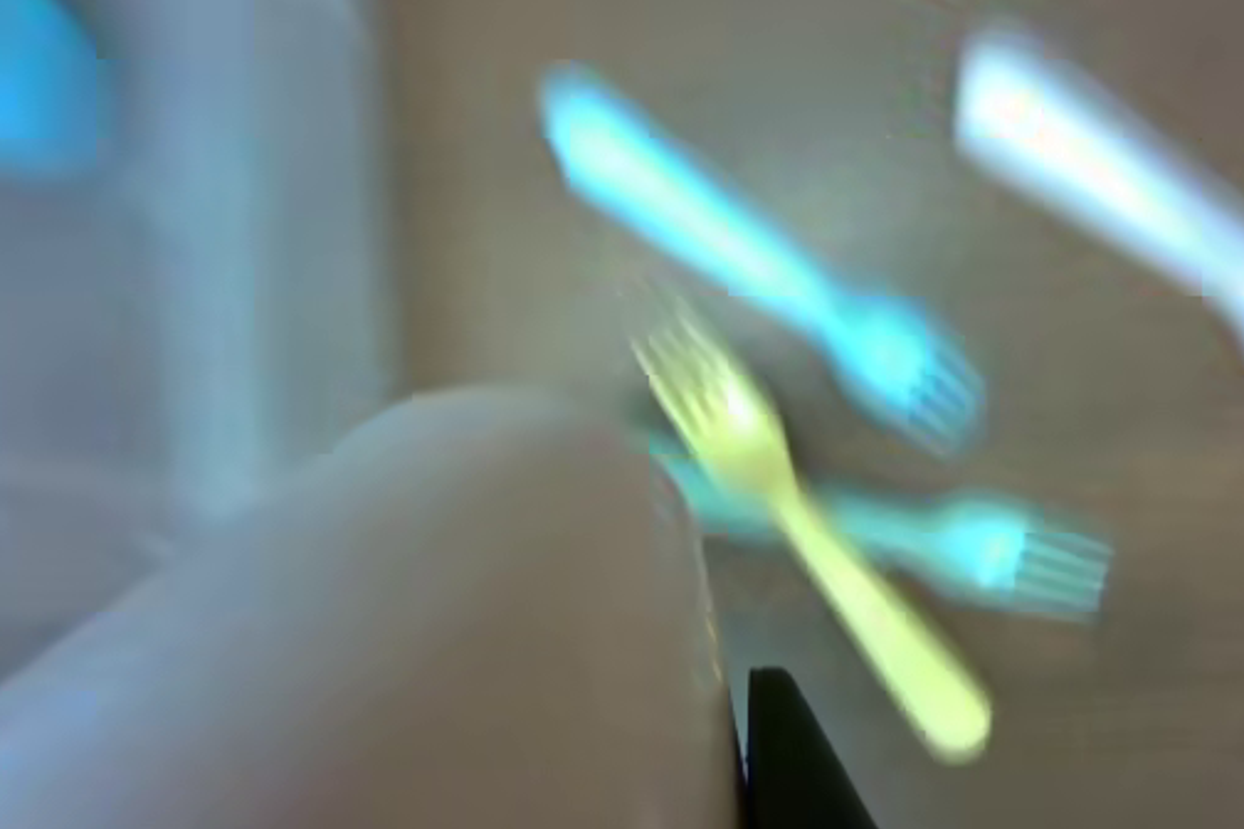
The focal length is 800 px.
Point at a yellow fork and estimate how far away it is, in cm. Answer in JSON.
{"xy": [719, 410], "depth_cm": 24.4}
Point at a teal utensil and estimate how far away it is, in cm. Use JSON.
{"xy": [1000, 558], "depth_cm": 25.0}
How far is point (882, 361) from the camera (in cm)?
24.4
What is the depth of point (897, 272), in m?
0.253
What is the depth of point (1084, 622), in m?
0.256
